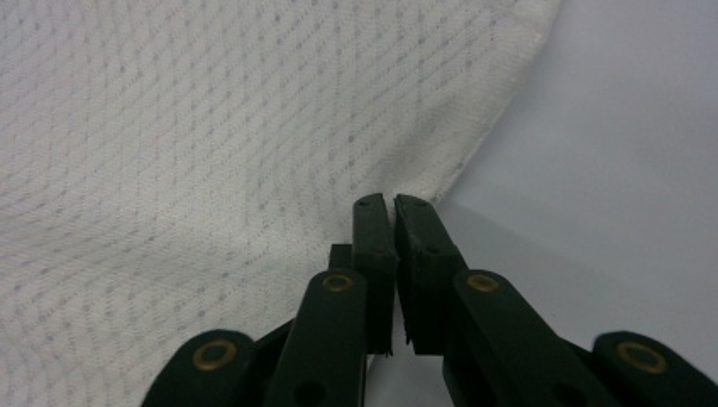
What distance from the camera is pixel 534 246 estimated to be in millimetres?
112

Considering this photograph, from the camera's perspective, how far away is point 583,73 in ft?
0.383

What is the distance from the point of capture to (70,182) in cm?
13.1

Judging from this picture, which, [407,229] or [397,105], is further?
[397,105]

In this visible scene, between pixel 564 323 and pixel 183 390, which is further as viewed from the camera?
pixel 564 323

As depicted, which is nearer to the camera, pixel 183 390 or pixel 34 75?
pixel 183 390

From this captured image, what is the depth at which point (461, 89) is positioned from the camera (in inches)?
4.11

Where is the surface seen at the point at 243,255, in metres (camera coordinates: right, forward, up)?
(-0.036, 0.115, -0.016)

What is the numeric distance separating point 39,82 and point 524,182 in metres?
0.177

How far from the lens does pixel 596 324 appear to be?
109 mm

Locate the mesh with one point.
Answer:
(256, 170)

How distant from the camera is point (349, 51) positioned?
0.114 meters

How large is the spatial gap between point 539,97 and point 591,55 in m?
0.022

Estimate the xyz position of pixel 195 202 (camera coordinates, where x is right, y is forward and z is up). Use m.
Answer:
(-0.055, 0.123, 0.000)

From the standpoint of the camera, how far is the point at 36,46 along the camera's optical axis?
13.6 centimetres

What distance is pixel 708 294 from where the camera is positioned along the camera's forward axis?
4.24 inches

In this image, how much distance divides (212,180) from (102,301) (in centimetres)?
4.8

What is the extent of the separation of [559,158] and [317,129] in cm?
7.6
